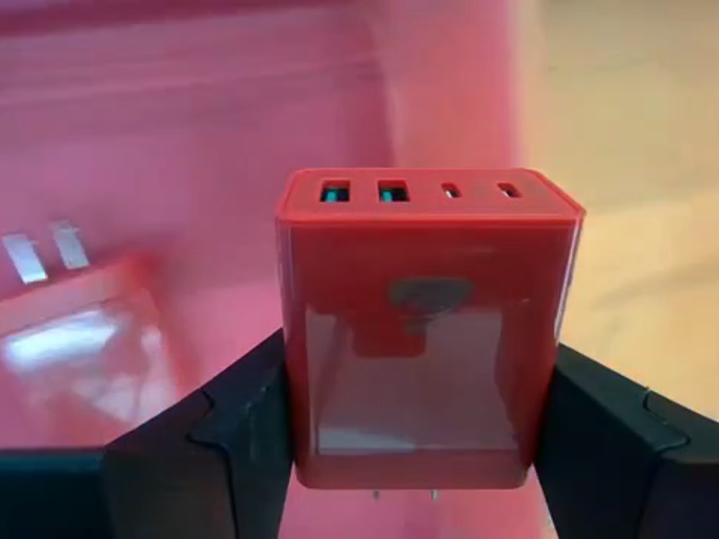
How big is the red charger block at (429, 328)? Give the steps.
Real size ≈ 5.9 cm
Edges: (429, 168), (429, 488)
Apparent size = 488 − 168 = 320 px
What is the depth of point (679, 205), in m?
0.219
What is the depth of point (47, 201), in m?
0.159
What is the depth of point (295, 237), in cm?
7.1
